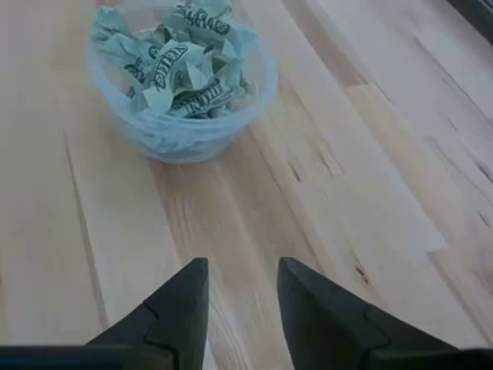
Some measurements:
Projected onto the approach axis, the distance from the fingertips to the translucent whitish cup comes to 4.0 in.
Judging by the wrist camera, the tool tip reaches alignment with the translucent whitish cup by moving up.
